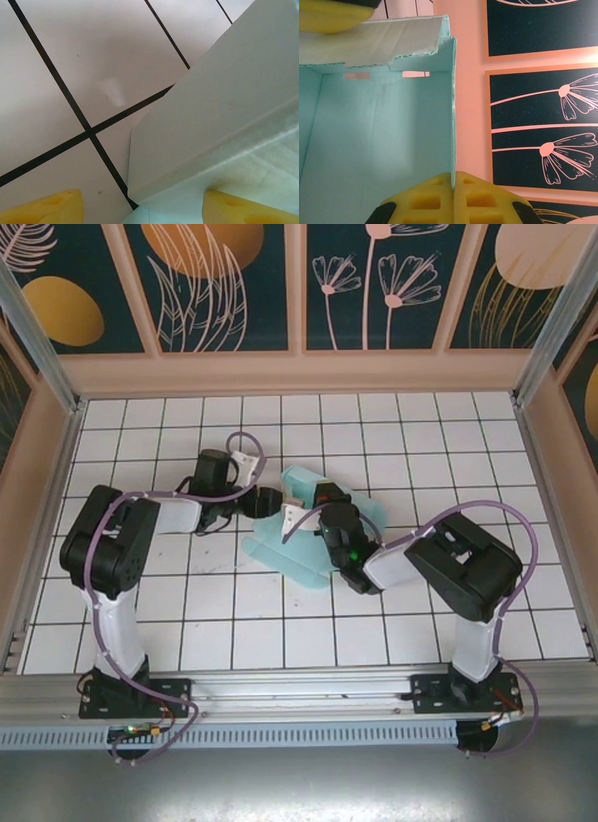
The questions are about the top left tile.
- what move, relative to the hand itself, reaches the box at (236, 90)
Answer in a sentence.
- My fingers reach the box at (236, 90) once I move 2.8cm to the right, 4.7cm up and 0.1cm back.
